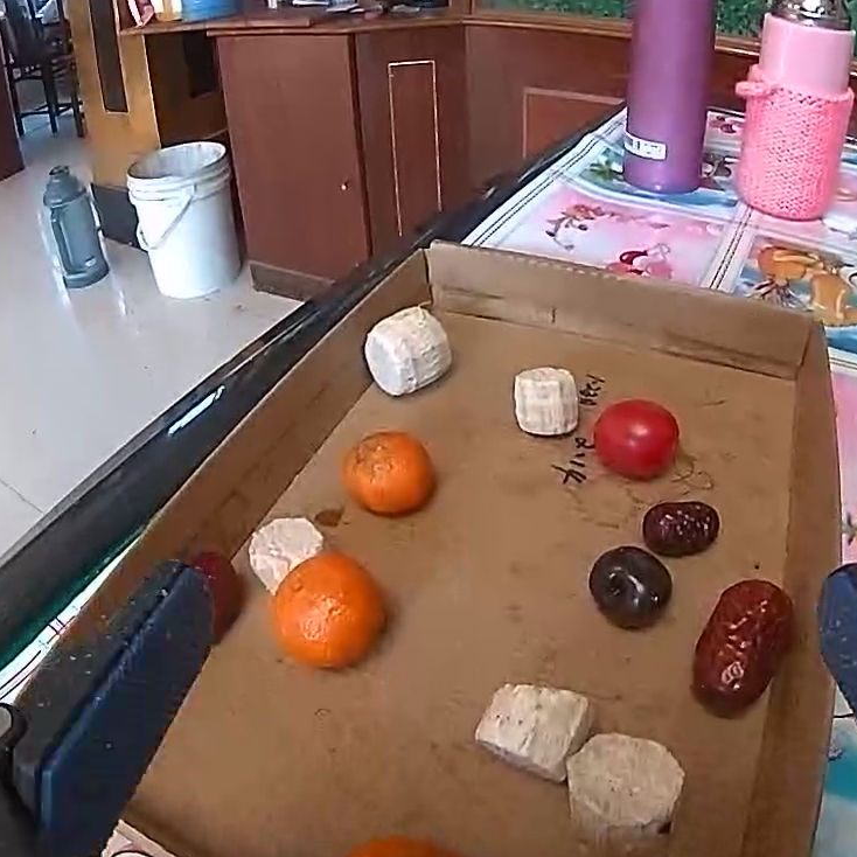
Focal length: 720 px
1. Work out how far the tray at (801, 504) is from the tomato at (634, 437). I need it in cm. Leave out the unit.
7.1
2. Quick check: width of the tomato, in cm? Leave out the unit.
3.4
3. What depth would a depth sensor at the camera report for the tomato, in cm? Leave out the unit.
27.0
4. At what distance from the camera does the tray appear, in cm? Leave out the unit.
25.7
